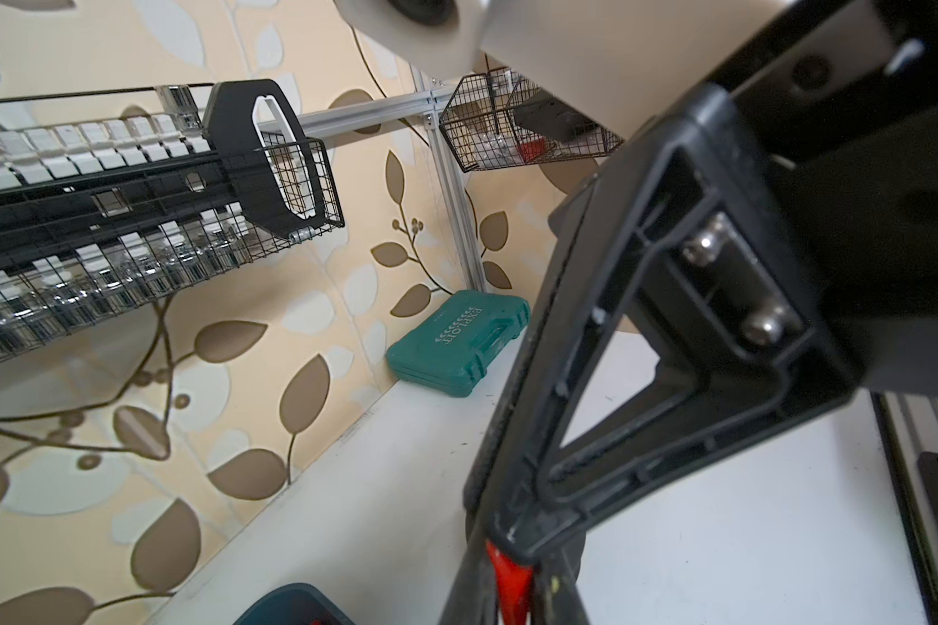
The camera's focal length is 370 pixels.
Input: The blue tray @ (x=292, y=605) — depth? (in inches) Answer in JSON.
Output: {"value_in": 14.2}
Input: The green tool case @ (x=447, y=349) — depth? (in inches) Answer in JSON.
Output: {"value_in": 25.9}
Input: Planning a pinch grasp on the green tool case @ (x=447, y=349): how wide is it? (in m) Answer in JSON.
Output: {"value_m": 0.236}
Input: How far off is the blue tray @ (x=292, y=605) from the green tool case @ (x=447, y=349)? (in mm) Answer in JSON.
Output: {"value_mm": 382}
